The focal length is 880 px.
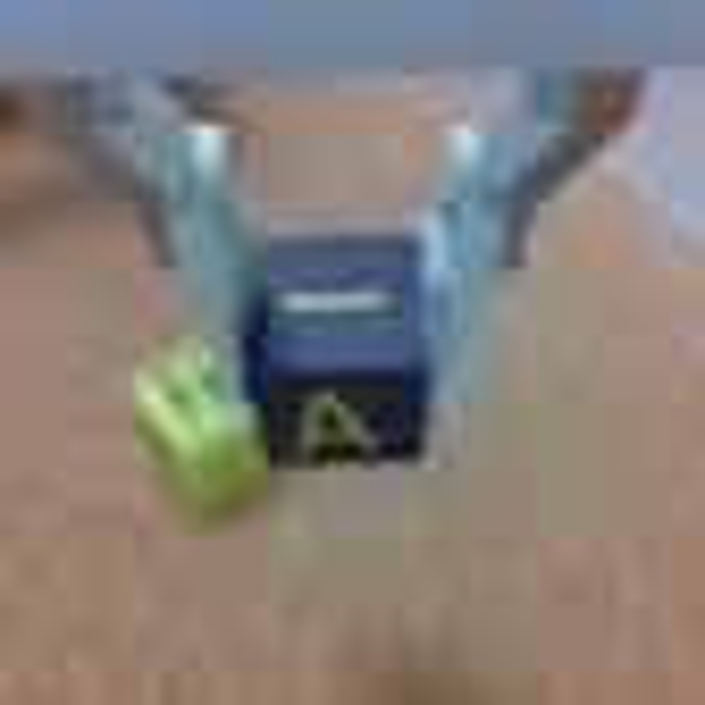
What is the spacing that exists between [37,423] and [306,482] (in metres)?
0.11

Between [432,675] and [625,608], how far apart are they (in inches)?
2.71

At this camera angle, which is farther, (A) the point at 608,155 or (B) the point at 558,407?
(A) the point at 608,155

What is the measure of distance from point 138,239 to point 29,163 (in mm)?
87

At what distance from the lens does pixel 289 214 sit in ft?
1.38

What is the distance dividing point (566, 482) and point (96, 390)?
0.616ft

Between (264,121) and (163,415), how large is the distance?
0.23 m

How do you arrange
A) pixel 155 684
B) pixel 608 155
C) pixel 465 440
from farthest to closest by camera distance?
pixel 608 155, pixel 465 440, pixel 155 684

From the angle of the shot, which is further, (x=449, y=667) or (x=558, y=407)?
(x=558, y=407)

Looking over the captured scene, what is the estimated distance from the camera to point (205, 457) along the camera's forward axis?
294mm

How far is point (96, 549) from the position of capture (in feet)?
1.02

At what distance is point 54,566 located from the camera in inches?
12.11

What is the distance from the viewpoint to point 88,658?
0.29 m

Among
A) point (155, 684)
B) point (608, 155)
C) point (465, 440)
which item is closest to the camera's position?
point (155, 684)

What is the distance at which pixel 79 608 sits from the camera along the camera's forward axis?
0.975 ft

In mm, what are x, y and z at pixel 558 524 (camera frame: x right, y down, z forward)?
(70, 61, 315)

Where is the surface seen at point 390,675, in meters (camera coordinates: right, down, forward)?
(0.009, 0.102, 0.281)

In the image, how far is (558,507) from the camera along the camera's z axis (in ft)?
1.05

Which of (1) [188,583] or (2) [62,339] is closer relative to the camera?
(1) [188,583]

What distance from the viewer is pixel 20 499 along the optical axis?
1.066 feet

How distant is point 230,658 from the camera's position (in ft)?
0.93

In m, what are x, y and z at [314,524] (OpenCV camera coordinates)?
(-0.017, 0.061, 0.317)

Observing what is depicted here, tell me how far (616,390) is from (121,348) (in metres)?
0.20
